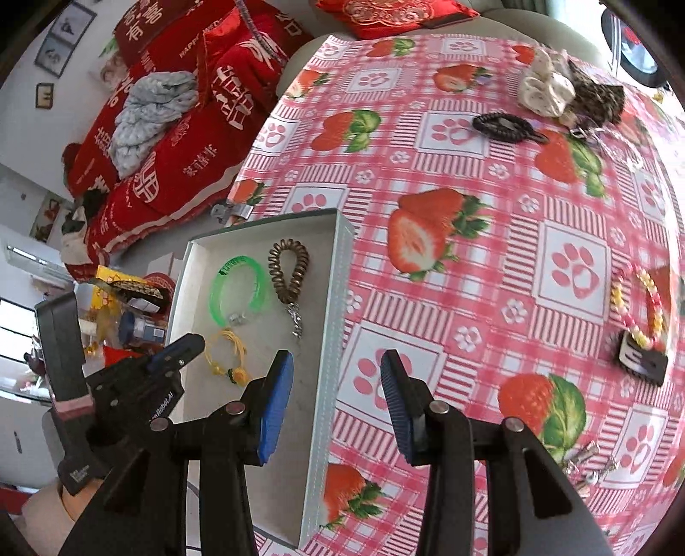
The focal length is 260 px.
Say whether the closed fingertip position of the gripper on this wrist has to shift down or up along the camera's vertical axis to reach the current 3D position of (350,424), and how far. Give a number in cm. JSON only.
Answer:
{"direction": "down", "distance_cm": 6.7}

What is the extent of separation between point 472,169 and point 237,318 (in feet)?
0.86

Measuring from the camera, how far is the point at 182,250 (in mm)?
1269

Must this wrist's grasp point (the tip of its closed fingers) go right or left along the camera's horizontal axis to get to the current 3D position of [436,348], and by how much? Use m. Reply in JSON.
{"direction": "right", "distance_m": 0.071}

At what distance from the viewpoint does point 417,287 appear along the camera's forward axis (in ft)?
0.64

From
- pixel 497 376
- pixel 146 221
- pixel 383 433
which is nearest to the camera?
pixel 497 376

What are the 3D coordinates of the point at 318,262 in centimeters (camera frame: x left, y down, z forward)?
(1.5, -2.6, 23.1)

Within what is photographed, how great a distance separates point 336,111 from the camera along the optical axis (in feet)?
0.97

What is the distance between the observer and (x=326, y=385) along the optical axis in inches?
7.06

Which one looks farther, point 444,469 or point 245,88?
point 245,88

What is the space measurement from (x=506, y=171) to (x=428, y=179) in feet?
0.25

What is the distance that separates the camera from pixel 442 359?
0.17 metres

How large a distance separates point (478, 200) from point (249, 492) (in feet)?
1.15

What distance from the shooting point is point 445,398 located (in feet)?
0.54

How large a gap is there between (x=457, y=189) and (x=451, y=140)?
0.06 metres

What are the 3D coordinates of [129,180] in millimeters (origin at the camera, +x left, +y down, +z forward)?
(1198, -651, 1077)

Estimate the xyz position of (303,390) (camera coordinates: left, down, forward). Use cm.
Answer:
(2.6, 8.1, 20.6)

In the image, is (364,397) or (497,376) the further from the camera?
(364,397)

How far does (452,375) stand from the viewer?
167mm

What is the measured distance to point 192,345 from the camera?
20.8 cm

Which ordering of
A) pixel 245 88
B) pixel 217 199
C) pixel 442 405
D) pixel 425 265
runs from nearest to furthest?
pixel 442 405
pixel 425 265
pixel 245 88
pixel 217 199

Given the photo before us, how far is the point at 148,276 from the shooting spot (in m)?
0.78

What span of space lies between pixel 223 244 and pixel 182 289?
77 millimetres

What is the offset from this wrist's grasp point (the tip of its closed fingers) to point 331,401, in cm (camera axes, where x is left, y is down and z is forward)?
(0.4, 4.7, 6.0)

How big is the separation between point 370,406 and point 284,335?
9.7cm

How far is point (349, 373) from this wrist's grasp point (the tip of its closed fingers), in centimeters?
7.7

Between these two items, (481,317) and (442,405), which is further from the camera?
(481,317)
